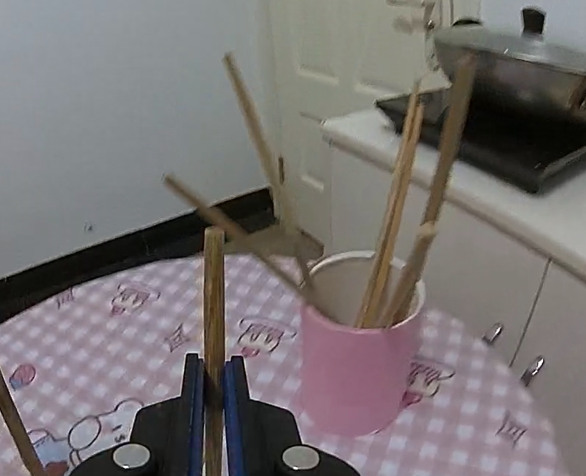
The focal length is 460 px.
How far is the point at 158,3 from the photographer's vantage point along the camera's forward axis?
141.0 centimetres

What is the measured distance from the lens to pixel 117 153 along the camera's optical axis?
157.3 centimetres

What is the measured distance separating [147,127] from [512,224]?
143.2 centimetres

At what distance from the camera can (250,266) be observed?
49.8cm

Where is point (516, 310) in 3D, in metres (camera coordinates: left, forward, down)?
(-0.255, 0.470, 0.077)

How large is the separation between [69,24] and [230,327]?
4.441 ft

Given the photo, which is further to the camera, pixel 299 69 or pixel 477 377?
pixel 299 69

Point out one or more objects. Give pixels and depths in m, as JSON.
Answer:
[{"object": "pink cup", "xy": [360, 372], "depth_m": 0.274}]

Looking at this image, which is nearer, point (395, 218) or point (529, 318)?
point (395, 218)

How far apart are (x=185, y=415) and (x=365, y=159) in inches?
22.38

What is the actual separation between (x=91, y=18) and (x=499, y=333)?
58.54 inches

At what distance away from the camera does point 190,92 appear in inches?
63.91

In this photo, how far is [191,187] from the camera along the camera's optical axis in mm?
1803

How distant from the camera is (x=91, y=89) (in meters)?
1.418

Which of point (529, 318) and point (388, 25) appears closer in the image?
point (529, 318)

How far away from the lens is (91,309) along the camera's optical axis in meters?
0.442

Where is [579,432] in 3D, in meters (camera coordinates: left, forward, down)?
(-0.332, 0.404, 0.206)

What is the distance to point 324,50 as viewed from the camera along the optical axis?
4.514 feet
